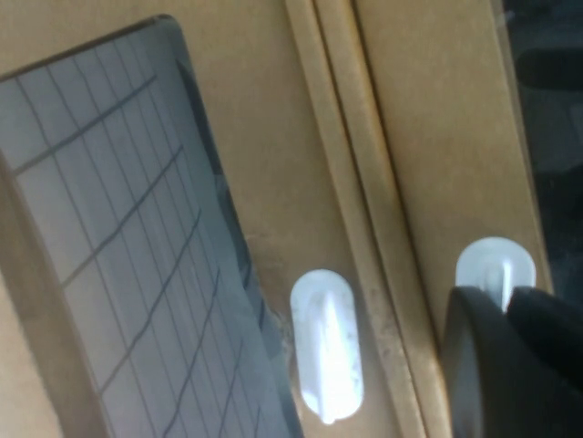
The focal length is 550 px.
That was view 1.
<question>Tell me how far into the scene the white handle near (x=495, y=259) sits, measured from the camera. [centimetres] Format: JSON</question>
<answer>{"answer_cm": 12.1}</answer>
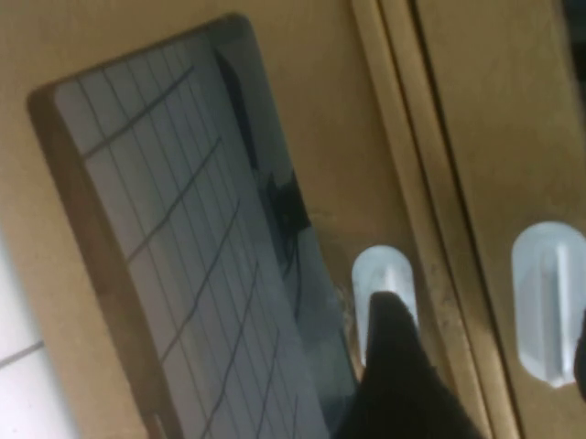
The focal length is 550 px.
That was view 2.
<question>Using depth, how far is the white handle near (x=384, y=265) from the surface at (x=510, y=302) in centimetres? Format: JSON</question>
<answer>{"answer_cm": 3.1}</answer>
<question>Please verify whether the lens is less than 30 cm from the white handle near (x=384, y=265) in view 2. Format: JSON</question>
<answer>{"answer": true}</answer>
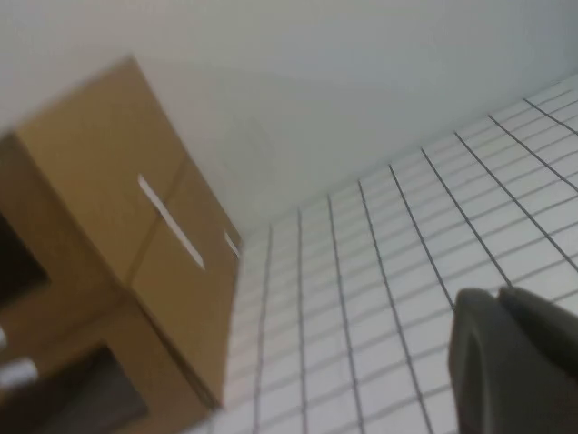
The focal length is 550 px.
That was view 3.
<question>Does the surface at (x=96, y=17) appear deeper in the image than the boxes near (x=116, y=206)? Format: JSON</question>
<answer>{"answer": true}</answer>
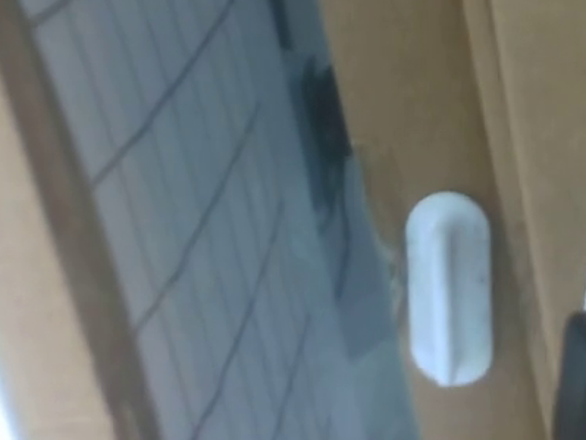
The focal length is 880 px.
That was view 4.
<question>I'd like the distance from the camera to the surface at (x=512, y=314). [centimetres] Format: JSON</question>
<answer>{"answer_cm": 17.0}</answer>
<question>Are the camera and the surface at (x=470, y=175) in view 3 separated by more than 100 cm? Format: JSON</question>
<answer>{"answer": false}</answer>
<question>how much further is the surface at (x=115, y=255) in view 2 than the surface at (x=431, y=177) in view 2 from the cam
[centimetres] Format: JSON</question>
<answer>{"answer_cm": 3.8}</answer>
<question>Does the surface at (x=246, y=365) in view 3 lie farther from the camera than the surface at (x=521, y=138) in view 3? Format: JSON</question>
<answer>{"answer": false}</answer>
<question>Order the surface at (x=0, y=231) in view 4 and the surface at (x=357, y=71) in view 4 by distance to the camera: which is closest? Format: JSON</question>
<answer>{"answer": "surface at (x=357, y=71) in view 4"}</answer>
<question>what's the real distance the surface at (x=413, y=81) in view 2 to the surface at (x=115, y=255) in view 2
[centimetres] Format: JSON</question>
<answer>{"answer_cm": 10.3}</answer>
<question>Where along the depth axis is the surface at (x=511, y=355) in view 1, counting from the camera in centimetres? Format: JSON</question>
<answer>{"answer_cm": 8.0}</answer>
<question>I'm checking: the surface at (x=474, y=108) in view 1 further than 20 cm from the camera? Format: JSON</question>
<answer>{"answer": false}</answer>
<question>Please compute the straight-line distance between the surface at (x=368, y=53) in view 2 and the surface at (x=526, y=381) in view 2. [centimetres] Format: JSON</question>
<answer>{"answer_cm": 9.1}</answer>
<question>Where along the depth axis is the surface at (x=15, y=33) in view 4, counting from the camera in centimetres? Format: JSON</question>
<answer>{"answer_cm": 19.2}</answer>
